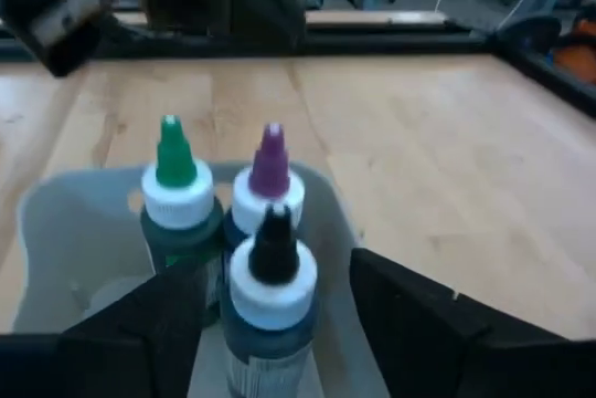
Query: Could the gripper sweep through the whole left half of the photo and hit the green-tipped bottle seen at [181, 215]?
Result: yes
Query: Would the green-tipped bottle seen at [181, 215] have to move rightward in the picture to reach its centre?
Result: yes
